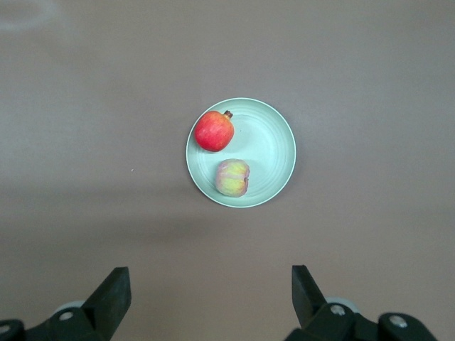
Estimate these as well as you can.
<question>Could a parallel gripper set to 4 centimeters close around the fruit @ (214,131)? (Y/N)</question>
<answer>N</answer>
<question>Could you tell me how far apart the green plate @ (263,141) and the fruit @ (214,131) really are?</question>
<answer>Approximately 12.0 centimeters</answer>
